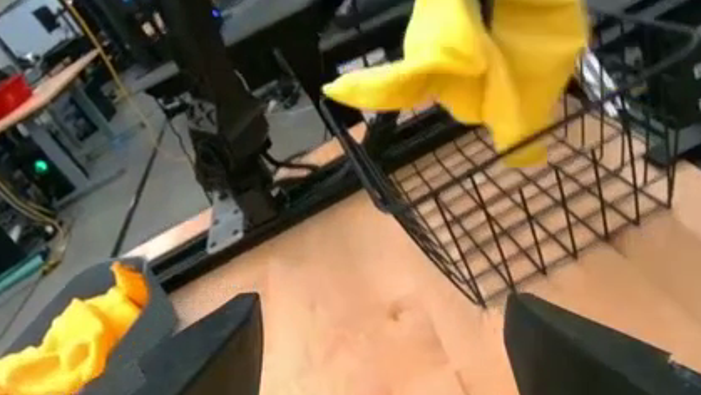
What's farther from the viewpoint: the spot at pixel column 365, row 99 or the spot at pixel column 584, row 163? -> The spot at pixel column 584, row 163
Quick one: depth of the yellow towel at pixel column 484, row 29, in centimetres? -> ~31.6 cm
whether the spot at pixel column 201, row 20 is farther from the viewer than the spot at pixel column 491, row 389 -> Yes
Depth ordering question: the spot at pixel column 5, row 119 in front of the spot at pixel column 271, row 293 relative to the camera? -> No
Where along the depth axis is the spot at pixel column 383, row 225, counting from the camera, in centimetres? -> ~56.2 cm
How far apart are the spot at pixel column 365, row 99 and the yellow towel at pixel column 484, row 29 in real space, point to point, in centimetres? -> ~7.8 cm
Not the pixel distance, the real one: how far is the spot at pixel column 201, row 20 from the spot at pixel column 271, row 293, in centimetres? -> ~27.6 cm
